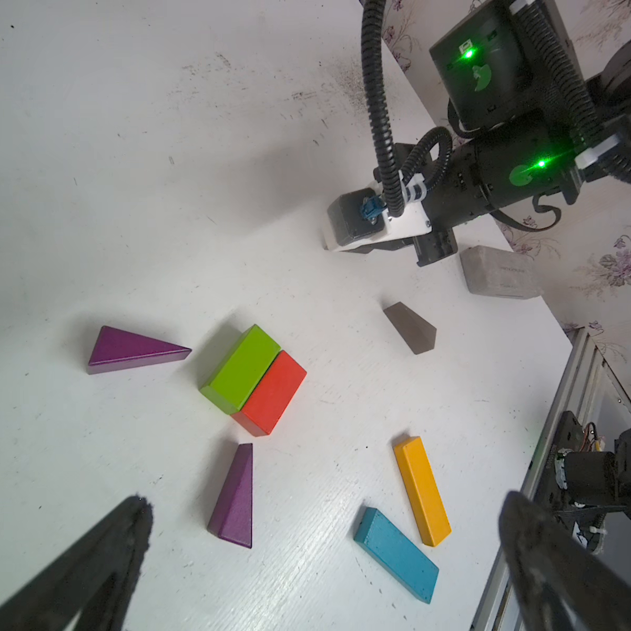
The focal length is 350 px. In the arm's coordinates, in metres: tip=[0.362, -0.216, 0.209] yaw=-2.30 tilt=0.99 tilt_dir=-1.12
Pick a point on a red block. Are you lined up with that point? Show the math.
Red block: at (271, 397)
Going straight down, the gripper lands at: (187, 489)
Gap right in the image ≈ 0.049 m
Gap up in the image ≈ 0.061 m
Image right, in the arm's axes = (cos(yaw), sin(yaw)) = (cos(-2.30), sin(-2.30)) = (-0.666, -0.746)
Image up, in the arm's axes = (-sin(yaw), cos(yaw)) = (0.746, -0.666)
Move = gap right · image right + gap up · image up = 0.049 · (-0.666, -0.746) + 0.061 · (0.746, -0.666) = (0.013, -0.077) m
Goal = tip + move = (0.362, -0.216) + (0.013, -0.077) = (0.375, -0.293) m
Distance to move = √(0.013² + (-0.077)²) = 0.078 m
Lined up (within 0.02 m)? 0.078 ≥ 0.02, so no
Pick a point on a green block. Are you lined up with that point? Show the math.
Green block: at (243, 369)
Going straight down, the gripper lands at: (187, 489)
Gap right in the image ≈ 0.024 m
Gap up in the image ≈ 0.079 m
Image right, in the arm's axes = (cos(yaw), sin(yaw)) = (cos(-2.30), sin(-2.30)) = (-0.666, -0.746)
Image up, in the arm's axes = (-sin(yaw), cos(yaw)) = (0.746, -0.666)
Move = gap right · image right + gap up · image up = 0.024 · (-0.666, -0.746) + 0.079 · (0.746, -0.666) = (0.043, -0.071) m
Goal = tip + move = (0.362, -0.216) + (0.043, -0.071) = (0.405, -0.287) m
Distance to move = √(0.043² + (-0.071)²) = 0.083 m
Lined up (within 0.02 m)? 0.083 ≥ 0.02, so no
